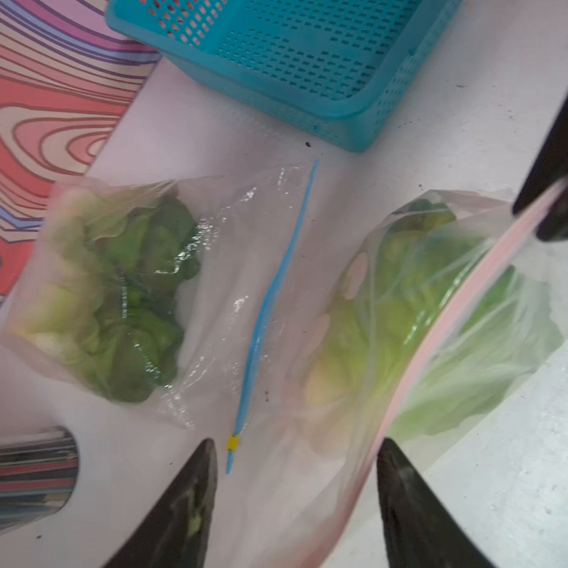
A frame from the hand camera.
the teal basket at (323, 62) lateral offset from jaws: right: 3.3 cm
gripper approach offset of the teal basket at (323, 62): 36.5 cm
